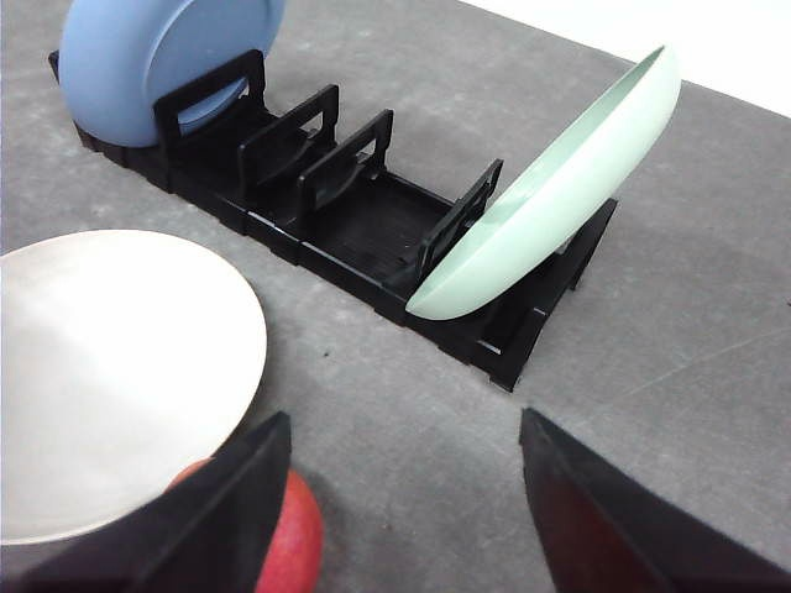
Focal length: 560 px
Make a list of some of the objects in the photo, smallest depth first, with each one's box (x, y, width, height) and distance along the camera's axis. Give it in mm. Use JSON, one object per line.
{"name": "red apple", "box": [168, 460, 155, 133], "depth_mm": 223}
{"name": "white plate", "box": [407, 47, 273, 273], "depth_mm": 232}
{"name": "blue plate", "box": [59, 0, 227, 147], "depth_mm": 339}
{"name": "white plate", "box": [1, 231, 266, 313], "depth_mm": 340}
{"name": "black dish rack", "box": [78, 51, 539, 341], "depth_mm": 412}

